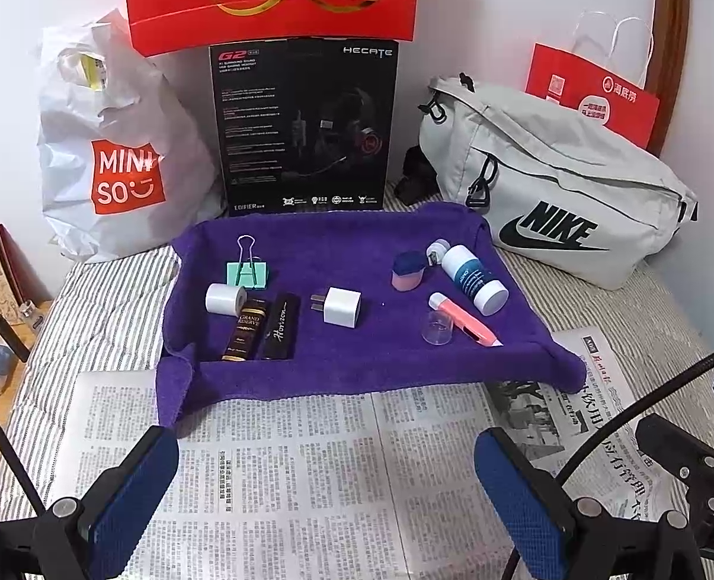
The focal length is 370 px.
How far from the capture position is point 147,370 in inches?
10.97

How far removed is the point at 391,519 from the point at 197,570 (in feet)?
0.450

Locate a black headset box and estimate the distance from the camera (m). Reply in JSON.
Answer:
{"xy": [306, 129], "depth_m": 0.398}

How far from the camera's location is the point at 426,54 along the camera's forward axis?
1.431 feet

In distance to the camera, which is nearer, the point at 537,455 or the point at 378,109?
the point at 537,455

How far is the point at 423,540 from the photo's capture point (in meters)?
0.198

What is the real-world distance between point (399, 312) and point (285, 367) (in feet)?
0.440

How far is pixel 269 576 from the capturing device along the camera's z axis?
0.563ft

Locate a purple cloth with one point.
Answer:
[362,354]

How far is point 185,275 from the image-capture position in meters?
0.325

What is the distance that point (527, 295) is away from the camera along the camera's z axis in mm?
393

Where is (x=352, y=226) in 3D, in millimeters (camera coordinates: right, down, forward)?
(-5, -74, 415)

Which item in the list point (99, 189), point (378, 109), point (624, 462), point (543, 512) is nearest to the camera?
point (543, 512)

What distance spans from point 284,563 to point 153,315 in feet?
0.883

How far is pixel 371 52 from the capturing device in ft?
1.129

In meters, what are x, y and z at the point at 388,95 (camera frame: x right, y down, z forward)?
(0.041, -0.230, 0.386)

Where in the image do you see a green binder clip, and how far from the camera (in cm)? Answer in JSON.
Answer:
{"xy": [246, 271], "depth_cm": 35.5}

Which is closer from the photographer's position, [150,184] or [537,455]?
[537,455]

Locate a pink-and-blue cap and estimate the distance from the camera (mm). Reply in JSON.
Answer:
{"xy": [406, 271], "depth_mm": 351}

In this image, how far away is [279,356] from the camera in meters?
0.288

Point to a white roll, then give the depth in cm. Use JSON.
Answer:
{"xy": [224, 299], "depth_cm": 31.3}

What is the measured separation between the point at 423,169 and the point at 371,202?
10.8 cm

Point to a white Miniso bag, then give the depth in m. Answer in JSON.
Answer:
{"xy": [113, 153], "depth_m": 0.297}
